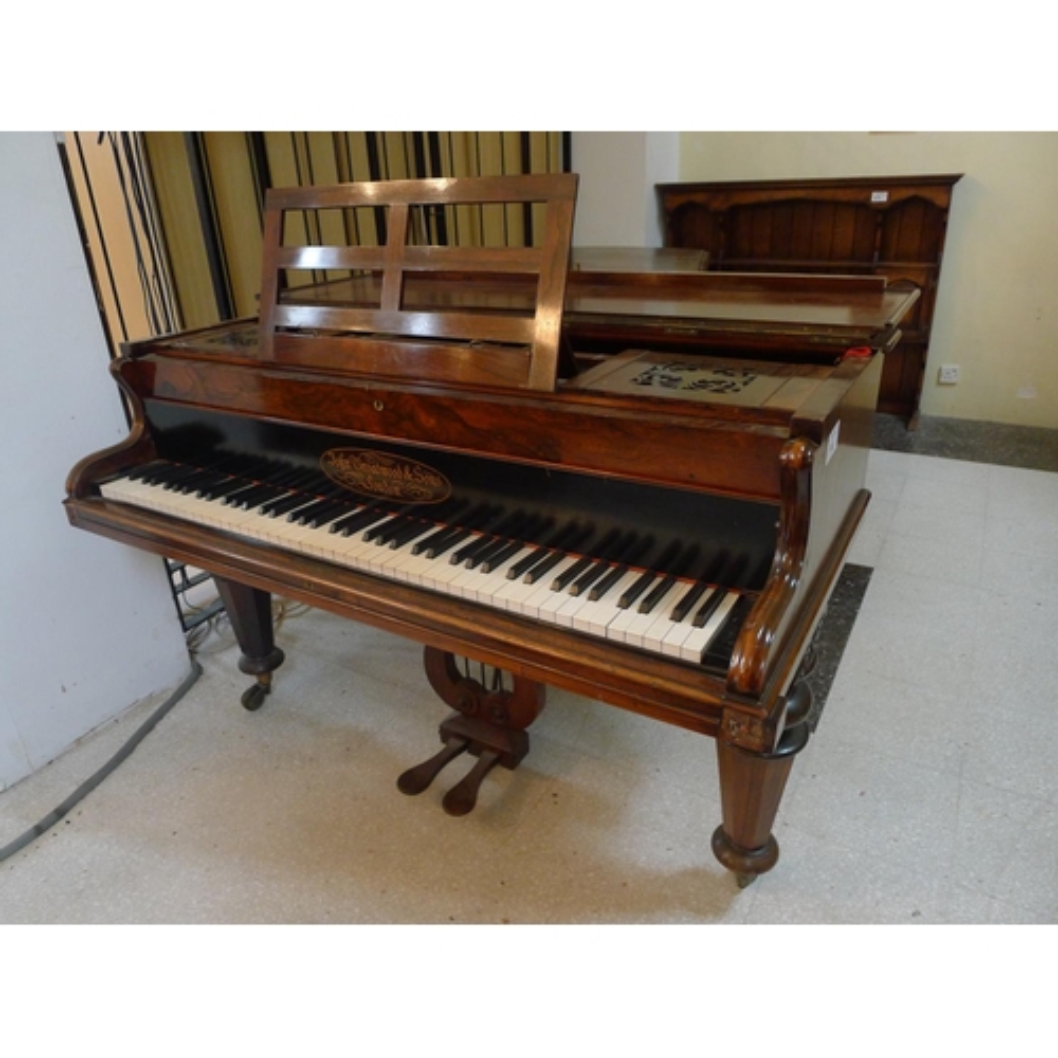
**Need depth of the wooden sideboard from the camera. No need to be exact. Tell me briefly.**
4.2 m or so.

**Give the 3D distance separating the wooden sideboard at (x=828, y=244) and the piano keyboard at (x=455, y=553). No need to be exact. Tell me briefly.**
~3.1 m

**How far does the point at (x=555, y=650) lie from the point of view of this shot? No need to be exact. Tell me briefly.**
Maybe 1.6 m.

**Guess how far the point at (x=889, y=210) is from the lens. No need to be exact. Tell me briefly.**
Maybe 4.0 m.

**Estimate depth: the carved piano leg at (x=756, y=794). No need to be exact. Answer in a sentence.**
The carved piano leg at (x=756, y=794) sits about 1.6 m away.

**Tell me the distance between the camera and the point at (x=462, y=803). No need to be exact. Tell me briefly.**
Maybe 2.0 m.

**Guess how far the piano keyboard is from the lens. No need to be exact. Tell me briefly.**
1.7 m, roughly.

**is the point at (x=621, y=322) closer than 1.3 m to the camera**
no

